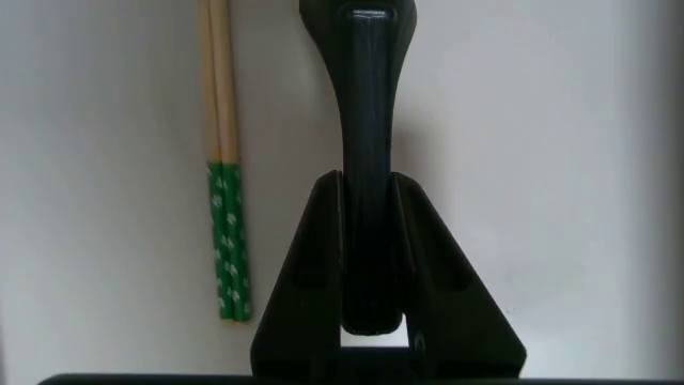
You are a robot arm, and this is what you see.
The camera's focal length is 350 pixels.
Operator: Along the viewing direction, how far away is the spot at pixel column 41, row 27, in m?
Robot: 0.156
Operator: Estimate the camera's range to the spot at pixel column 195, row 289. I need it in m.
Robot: 0.174
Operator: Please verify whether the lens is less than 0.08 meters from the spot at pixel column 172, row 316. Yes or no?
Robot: No.
